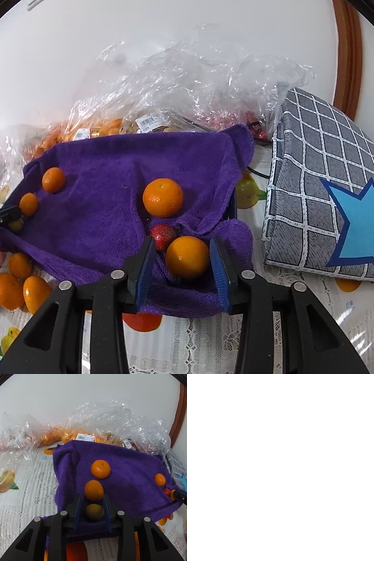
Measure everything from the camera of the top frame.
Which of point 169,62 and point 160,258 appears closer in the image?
point 160,258

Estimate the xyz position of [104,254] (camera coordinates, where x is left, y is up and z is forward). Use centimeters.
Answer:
(7.8, -6.3, 14.6)

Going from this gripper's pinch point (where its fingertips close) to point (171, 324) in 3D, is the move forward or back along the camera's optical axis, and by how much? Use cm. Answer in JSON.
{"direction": "back", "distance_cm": 2.4}

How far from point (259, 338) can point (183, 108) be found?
301 millimetres

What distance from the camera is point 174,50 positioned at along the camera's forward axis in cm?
28.7

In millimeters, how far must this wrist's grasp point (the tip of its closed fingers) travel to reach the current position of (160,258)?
25

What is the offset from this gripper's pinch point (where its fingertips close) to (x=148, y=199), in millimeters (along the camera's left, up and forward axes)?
(34, 32, 38)

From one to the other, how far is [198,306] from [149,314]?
0.05 meters

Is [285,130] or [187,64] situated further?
[187,64]

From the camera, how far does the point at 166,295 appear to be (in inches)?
3.66

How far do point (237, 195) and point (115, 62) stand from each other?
14.52 inches

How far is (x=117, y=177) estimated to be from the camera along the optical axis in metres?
0.23

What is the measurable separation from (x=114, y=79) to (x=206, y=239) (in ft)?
1.20

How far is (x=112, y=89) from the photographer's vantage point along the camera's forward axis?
1.045ft

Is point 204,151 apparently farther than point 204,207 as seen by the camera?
Yes

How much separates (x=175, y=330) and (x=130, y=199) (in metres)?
0.13

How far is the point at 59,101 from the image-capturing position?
35.5 centimetres

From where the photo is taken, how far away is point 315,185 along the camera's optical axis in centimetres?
16.7

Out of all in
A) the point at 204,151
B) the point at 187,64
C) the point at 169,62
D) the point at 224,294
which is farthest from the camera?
the point at 169,62

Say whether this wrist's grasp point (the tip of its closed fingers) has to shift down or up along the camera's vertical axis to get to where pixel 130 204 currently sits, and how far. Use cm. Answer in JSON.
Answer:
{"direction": "up", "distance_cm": 2.6}

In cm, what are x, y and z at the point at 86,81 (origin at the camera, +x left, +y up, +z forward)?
(23.1, 25.1, 31.0)

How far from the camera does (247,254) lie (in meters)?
0.11

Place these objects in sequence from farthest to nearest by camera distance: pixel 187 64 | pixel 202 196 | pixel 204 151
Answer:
pixel 187 64 → pixel 204 151 → pixel 202 196

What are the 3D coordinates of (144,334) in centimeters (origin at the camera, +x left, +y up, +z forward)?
(3.2, -11.1, 9.7)

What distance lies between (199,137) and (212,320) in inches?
8.24

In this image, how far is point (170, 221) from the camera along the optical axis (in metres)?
0.16

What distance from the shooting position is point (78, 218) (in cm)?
18.0
